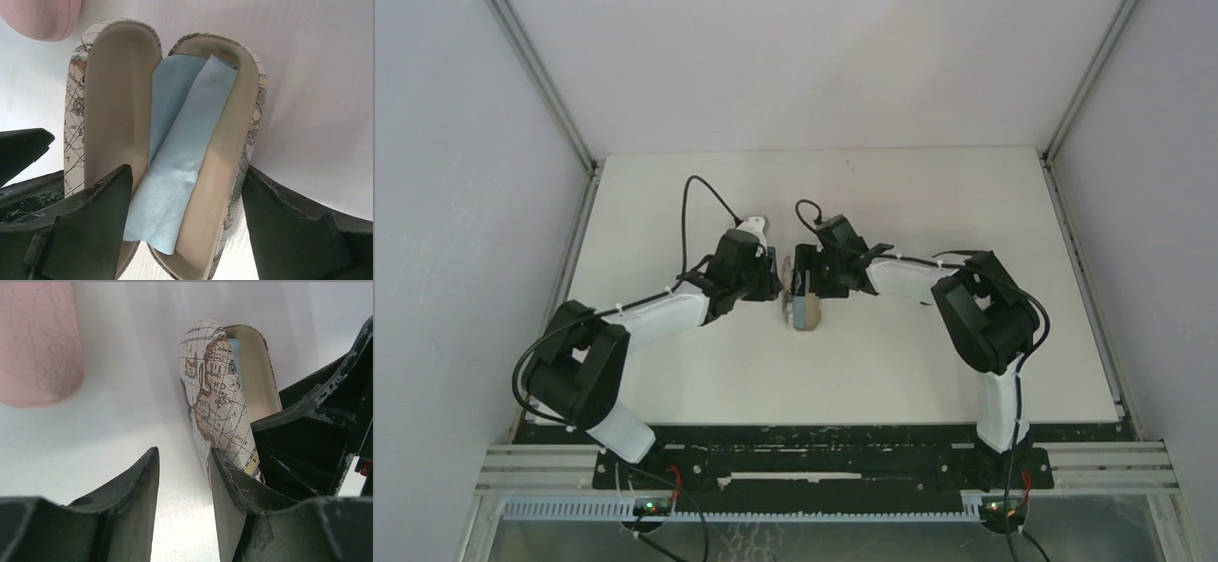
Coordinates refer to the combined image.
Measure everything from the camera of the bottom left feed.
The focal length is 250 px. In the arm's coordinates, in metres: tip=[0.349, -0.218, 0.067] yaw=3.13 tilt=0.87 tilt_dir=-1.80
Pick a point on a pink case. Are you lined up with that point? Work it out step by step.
Pink case: at (19, 340)
Spot straight below the gripper: (167, 442)
Gap right in the image ≈ -0.092 m
Gap up in the image ≈ 0.066 m
Image right, in the arm's axes = (cos(yaw), sin(yaw)) = (cos(3.13), sin(3.13)) = (-1.000, 0.012)
Image up, in the arm's axes = (-sin(yaw), cos(yaw)) = (-0.012, -1.000)
Move = gap right · image right + gap up · image up = -0.092 · (-1.000, 0.012) + 0.066 · (-0.012, -1.000) = (0.091, -0.067) m
Goal = tip + move = (0.349, -0.218) + (0.091, -0.067) = (0.440, -0.285) m
Length of the move = √(0.091² + (-0.067)²) = 0.113 m
Lined up (within 0.02 m)? 0.113 ≥ 0.02, so no
